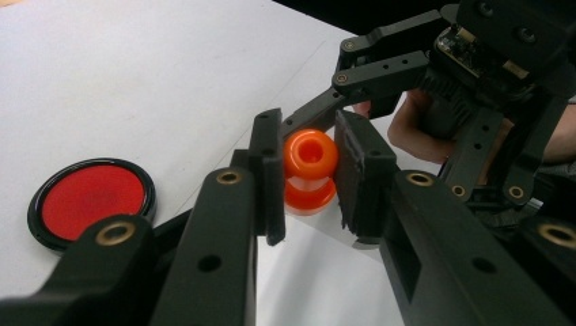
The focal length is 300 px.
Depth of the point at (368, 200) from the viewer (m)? about 0.089 metres
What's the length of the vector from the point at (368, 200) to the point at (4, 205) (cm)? about 22.0 centimetres
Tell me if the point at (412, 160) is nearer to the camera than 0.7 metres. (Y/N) Y
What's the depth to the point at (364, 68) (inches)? about 6.0 inches
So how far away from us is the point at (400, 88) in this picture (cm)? about 15.7 centimetres
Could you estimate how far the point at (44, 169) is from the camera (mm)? about 201 millimetres
